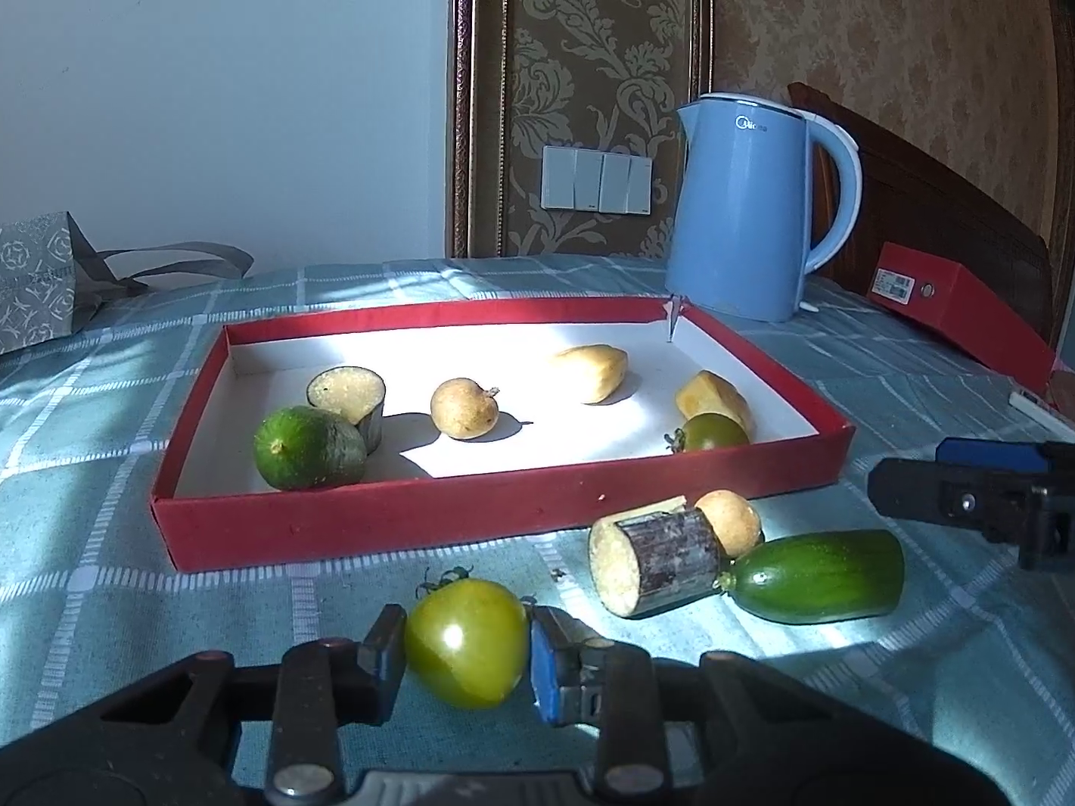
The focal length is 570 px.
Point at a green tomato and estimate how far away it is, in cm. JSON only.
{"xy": [465, 642], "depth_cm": 13.1}
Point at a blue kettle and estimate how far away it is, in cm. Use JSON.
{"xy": [753, 211], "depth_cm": 46.2}
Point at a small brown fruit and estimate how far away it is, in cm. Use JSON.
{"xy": [733, 518], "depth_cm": 19.7}
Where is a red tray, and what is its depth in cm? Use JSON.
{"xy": [411, 521], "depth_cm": 19.7}
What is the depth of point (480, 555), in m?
0.208
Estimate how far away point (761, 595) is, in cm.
17.0
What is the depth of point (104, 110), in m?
0.504
